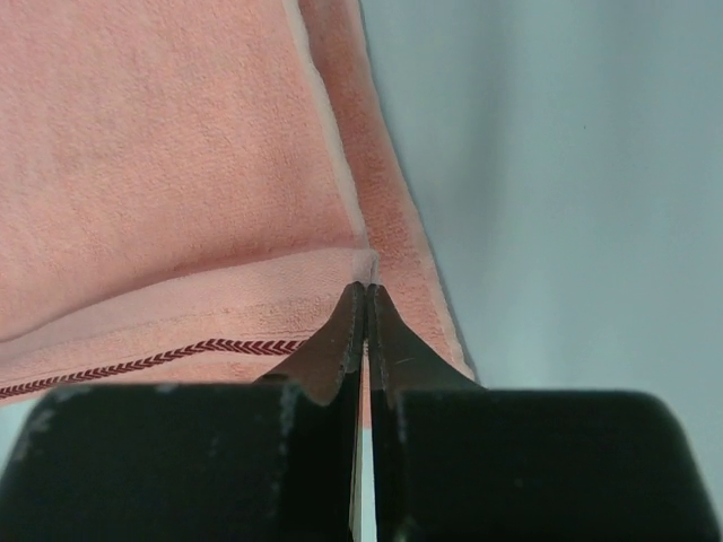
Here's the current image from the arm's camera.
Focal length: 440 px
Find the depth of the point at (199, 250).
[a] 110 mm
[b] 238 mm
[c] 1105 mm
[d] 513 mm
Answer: b
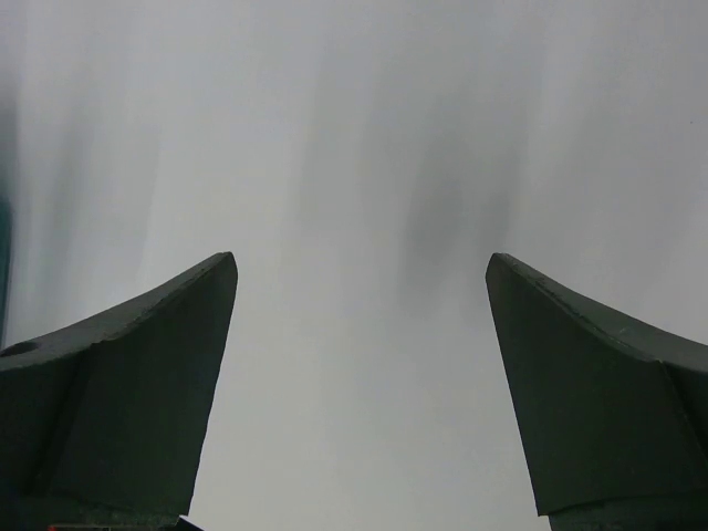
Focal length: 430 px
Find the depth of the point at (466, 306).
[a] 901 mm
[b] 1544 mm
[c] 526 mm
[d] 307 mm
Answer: d
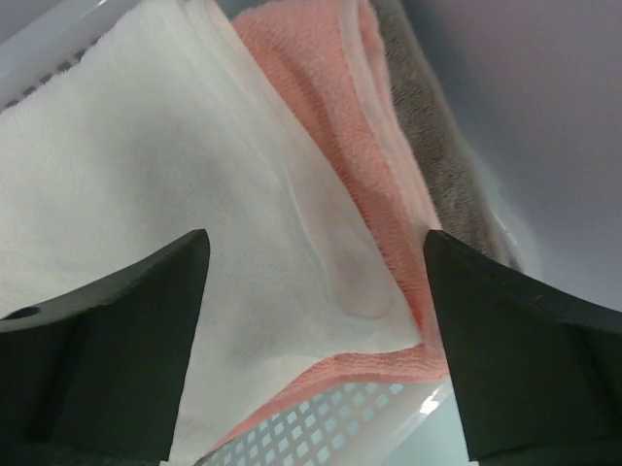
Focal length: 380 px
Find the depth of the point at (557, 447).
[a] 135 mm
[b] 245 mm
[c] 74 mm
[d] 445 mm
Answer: c
